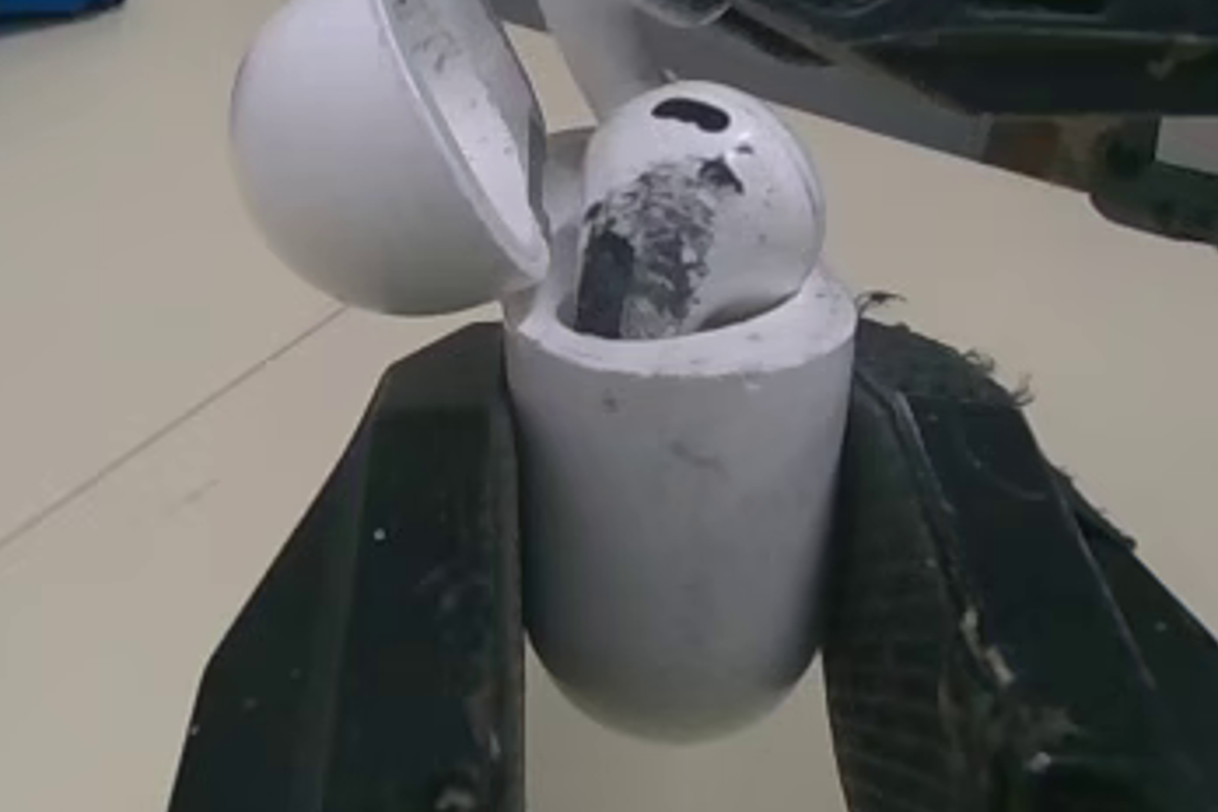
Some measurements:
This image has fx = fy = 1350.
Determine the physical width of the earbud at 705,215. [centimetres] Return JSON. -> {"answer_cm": 1.4}
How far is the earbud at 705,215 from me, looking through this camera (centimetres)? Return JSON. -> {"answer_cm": 7.6}
